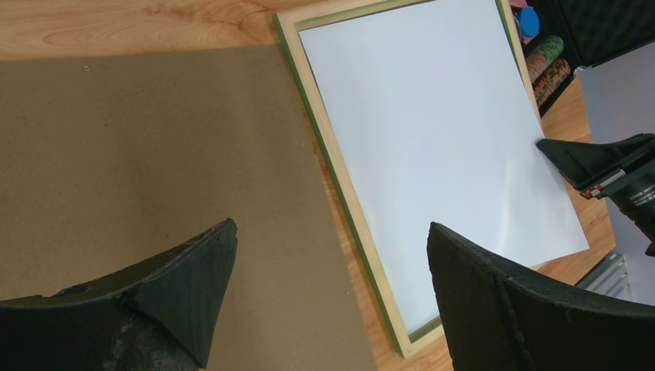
Of the spot at pixel column 214, row 53 and the spot at pixel column 148, row 340, the shallower in depth is the spot at pixel column 148, row 340.
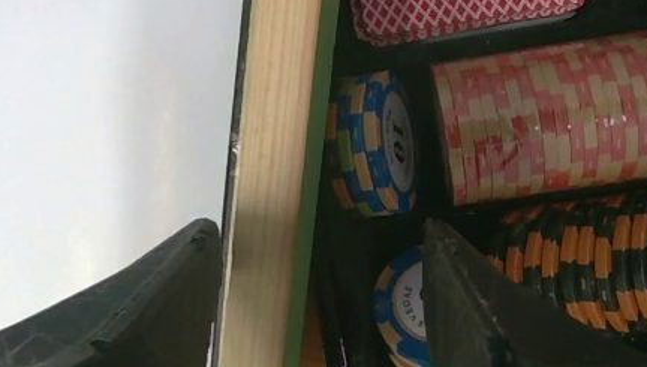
Of the spot at pixel column 484, row 47 and the spot at pixel column 593, row 86, the shallower in depth is the spot at pixel column 593, row 86.
